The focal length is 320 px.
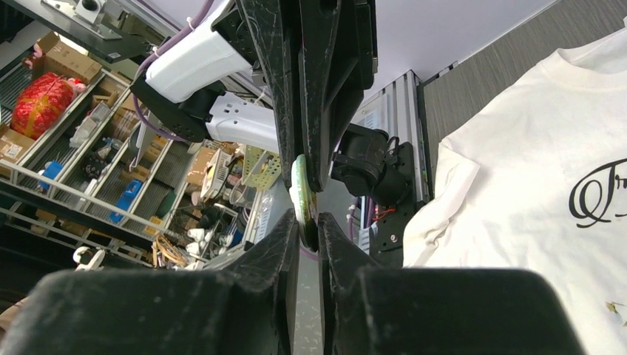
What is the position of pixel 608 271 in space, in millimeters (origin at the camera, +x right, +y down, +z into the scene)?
(262, 83, 283)

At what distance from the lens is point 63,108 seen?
3031 mm

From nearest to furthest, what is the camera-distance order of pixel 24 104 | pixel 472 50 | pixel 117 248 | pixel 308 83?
pixel 308 83 → pixel 472 50 → pixel 24 104 → pixel 117 248

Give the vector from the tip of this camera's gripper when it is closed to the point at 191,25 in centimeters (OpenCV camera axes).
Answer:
(-13.8, -19.1, 21.2)

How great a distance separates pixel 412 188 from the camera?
507 millimetres

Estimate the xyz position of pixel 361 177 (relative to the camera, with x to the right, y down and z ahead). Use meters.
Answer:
(0.065, -0.002, 0.449)

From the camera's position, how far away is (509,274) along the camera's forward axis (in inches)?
1.40

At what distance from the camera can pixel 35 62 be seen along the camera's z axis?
296.8 centimetres

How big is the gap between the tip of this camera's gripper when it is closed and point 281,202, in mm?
702

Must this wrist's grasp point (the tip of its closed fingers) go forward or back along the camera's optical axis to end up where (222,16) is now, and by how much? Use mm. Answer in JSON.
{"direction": "forward", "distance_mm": 131}

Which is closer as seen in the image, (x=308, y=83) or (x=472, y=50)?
(x=308, y=83)

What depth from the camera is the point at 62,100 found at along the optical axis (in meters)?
3.011

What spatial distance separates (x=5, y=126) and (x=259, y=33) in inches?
152.30

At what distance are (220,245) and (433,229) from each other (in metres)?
2.305

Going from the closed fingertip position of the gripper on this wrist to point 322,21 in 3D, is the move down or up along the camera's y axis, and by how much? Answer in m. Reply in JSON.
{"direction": "up", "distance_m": 0.085}

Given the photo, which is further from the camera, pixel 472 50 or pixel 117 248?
pixel 117 248

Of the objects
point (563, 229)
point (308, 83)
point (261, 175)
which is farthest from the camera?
point (261, 175)

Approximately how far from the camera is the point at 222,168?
2.736 meters

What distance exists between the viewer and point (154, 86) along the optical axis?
41.0 centimetres

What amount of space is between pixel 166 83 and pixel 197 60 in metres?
0.080

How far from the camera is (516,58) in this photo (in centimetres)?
48.7

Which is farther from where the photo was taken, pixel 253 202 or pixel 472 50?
pixel 253 202

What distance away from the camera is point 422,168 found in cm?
53.0

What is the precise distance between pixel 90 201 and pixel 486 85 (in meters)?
3.463

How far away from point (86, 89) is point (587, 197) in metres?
3.968

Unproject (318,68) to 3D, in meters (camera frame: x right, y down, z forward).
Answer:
(0.001, -0.048, 0.141)

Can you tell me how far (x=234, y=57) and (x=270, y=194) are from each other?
0.620 meters
